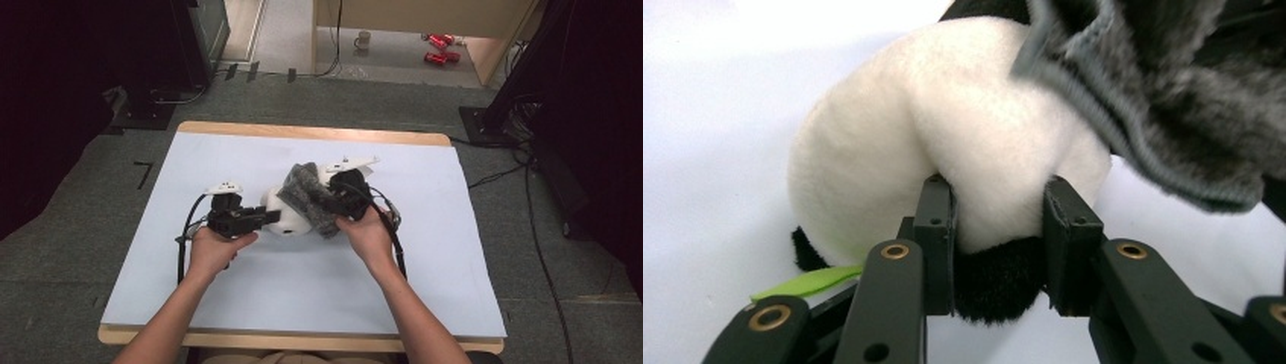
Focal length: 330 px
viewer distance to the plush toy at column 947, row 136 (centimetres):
8.9
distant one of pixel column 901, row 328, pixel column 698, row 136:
pixel column 698, row 136
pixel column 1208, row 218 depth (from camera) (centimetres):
35.4
